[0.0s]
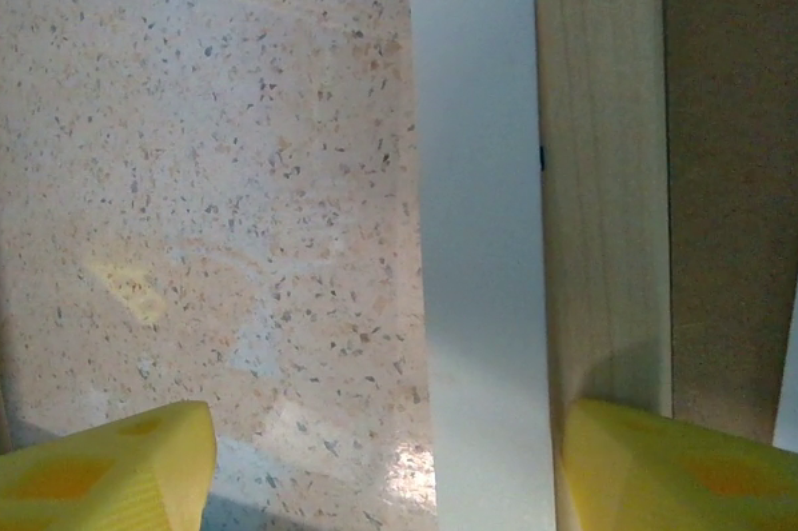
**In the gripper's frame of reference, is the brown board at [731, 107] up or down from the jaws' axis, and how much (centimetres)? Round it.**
Up by 5 centimeters.

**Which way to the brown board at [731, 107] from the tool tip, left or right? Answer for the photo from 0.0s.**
Right.

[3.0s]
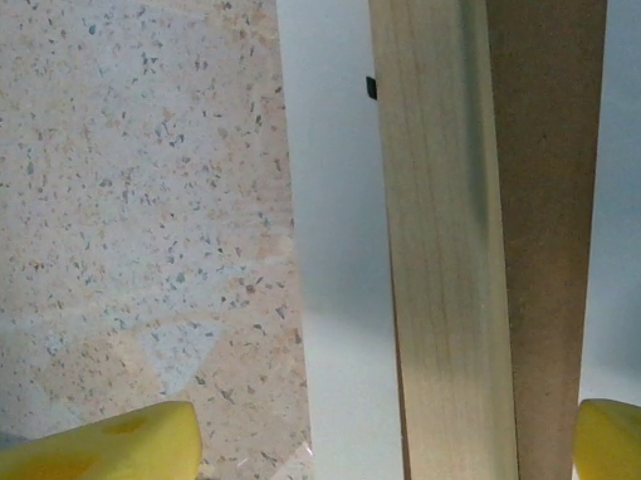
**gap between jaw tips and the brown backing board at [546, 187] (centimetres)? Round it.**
6 centimeters.

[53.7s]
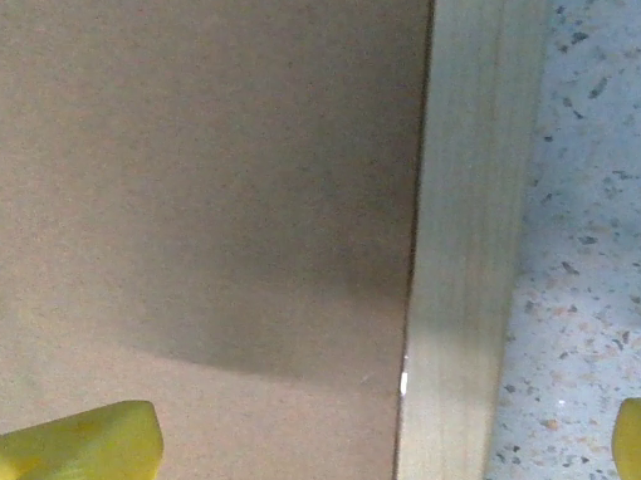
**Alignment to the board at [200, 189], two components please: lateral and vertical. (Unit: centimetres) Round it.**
Left by 5 centimeters, up by 3 centimeters.

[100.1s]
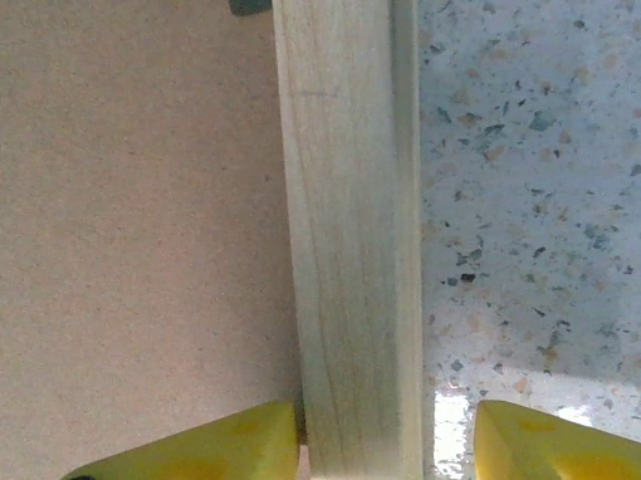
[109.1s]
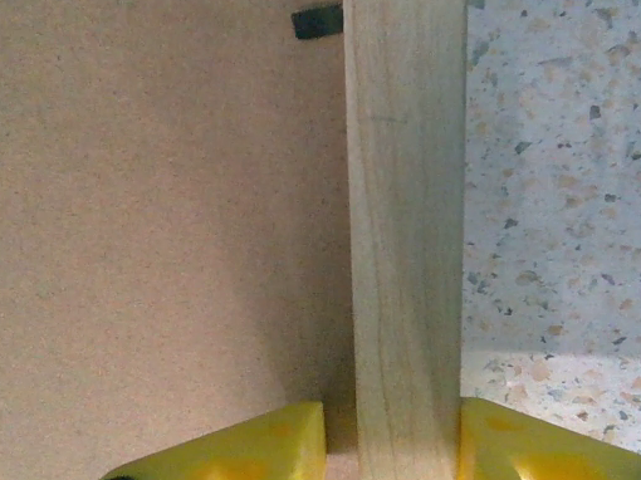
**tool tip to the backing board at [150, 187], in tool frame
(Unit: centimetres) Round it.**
Left by 5 centimeters, up by 4 centimeters, forward by 3 centimeters.

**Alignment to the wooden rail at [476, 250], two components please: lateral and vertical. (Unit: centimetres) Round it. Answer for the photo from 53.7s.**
Right by 2 centimeters, up by 2 centimeters.

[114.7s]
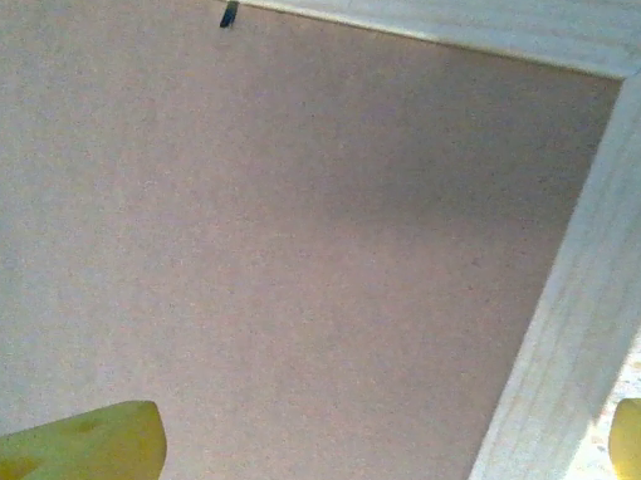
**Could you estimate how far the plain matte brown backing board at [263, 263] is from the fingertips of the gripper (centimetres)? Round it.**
8 centimeters.

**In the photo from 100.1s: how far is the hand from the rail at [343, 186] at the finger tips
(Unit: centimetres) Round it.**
5 centimeters.

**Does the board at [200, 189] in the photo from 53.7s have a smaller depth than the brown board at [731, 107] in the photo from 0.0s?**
No.

